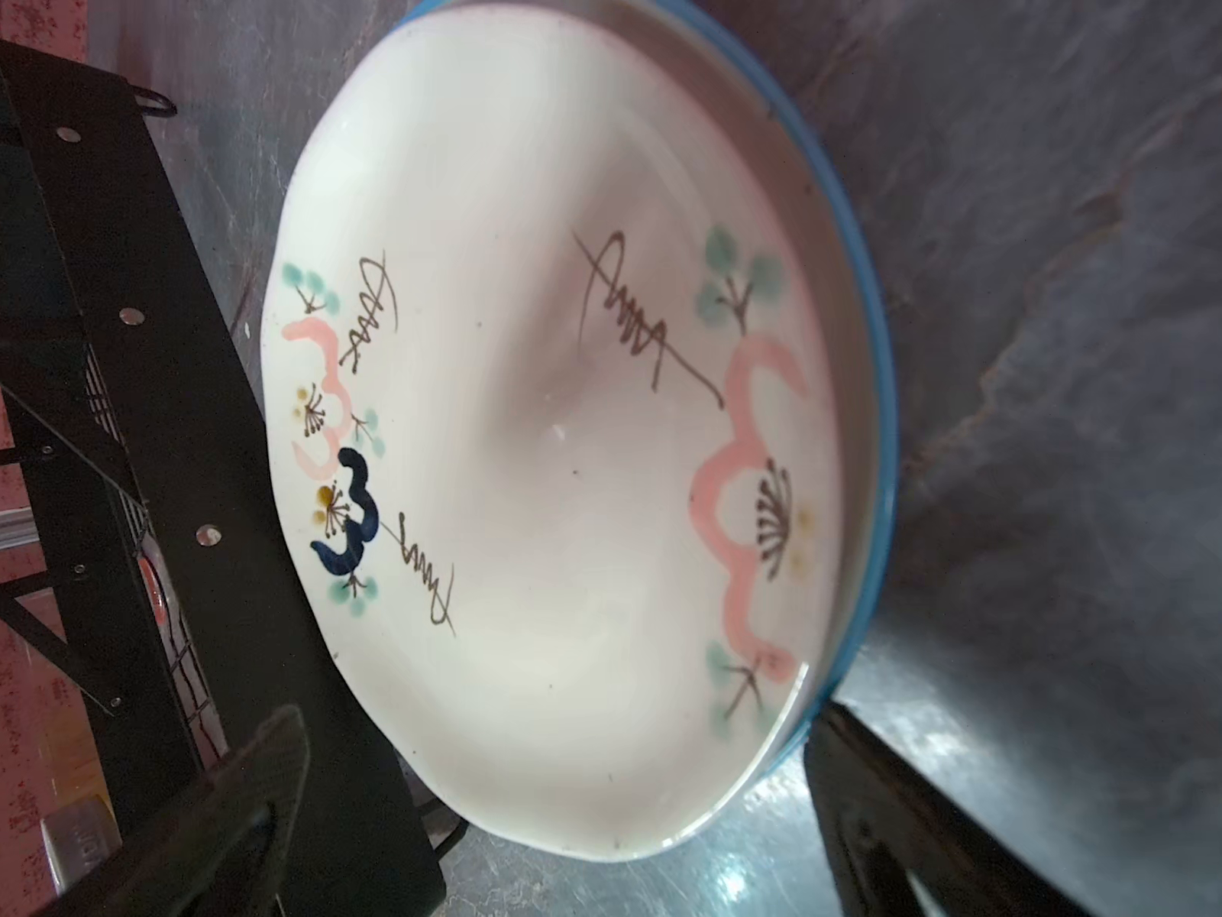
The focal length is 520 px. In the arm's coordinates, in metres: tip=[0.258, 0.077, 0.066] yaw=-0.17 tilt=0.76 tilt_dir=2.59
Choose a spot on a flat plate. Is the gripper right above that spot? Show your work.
Flat plate: at (541, 475)
Spot straight below the gripper: (643, 651)
Error right in the image ~ -0.034 m
Error up in the image ~ 0.033 m
Image right, in the arm's axes = (cos(yaw), sin(yaw)) = (cos(-0.17), sin(-0.17)) = (0.986, -0.169)
Image up, in the arm's axes = (-sin(yaw), cos(yaw)) = (0.169, 0.986)
Move = error right * image right + error up * image up = -0.034 * (0.986, -0.169) + 0.033 * (0.169, 0.986) = (-0.028, 0.038) m
New position = tip + move = (0.258, 0.077) + (-0.028, 0.038) = (0.230, 0.115) m
Distance to move = sqrt((-0.028)**2 + 0.038**2) = 0.047 m
Lined up (within 0.02 m)? 0.047 >= 0.02, so no
